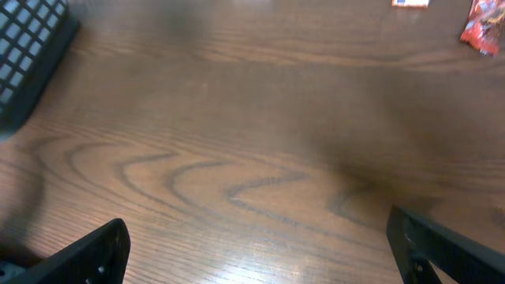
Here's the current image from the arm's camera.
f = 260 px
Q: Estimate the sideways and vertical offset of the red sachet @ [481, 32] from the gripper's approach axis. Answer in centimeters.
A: right by 31.1 cm; up by 6.2 cm
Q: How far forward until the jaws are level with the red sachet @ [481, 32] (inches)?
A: 12.0 in
